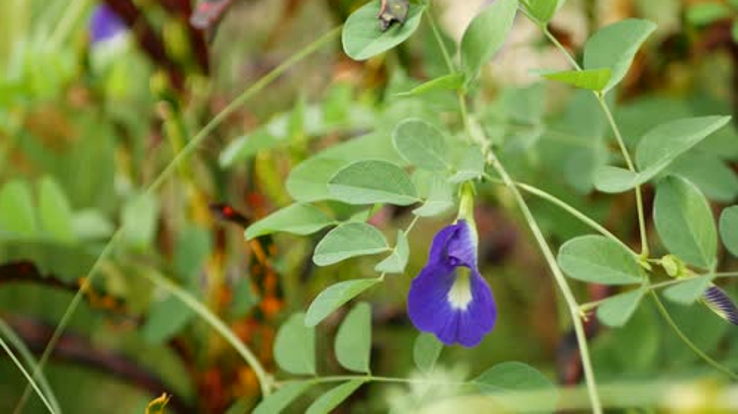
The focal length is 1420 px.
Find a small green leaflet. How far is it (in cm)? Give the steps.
Pixel: (685, 222)
Opposite edges: (666, 178), (707, 268)
Size in pixels = √((707 - 666)² + (268 - 178)²) = 99 px
Real size ≈ 3.2 cm
Depth = focal length × real size / size in pixels = 1420 × 3.2 / 99 = 45.9 cm
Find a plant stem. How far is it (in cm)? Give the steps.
Pixel: (618, 139)
Opposite edges: (544, 27), (648, 255)
Size in pixels = √((648 - 544)² + (255 - 27)²) = 251 px
Real size ≈ 7.8 cm
Depth = focal length × real size / size in pixels = 1420 × 7.8 / 251 = 44.1 cm
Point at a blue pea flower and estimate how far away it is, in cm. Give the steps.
Pixel: (453, 290)
Opposite edges: (450, 225), (454, 343)
Size in pixels = √((454 - 450)² + (343 - 225)²) = 118 px
Real size ≈ 3.9 cm
Depth = focal length × real size / size in pixels = 1420 × 3.9 / 118 = 46.9 cm
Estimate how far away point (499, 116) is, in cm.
59.8
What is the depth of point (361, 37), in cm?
47.8
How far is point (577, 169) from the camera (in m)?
0.62
